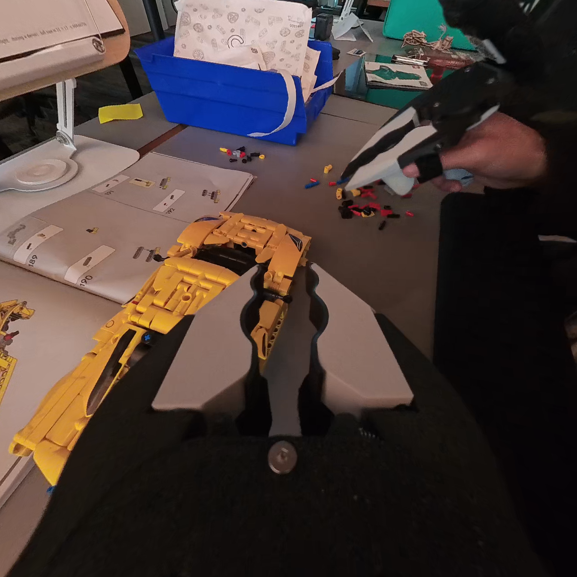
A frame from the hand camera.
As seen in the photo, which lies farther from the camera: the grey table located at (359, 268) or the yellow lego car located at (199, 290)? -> the grey table
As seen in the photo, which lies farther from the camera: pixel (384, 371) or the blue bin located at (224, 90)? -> the blue bin located at (224, 90)
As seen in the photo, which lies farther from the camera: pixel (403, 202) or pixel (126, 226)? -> pixel (403, 202)
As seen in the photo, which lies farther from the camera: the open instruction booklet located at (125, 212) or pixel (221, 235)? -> the open instruction booklet located at (125, 212)
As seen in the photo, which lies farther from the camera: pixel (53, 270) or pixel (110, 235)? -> pixel (110, 235)
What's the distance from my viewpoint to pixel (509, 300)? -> approximately 23.2 cm
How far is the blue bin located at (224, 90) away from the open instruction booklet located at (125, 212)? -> approximately 26.0 cm
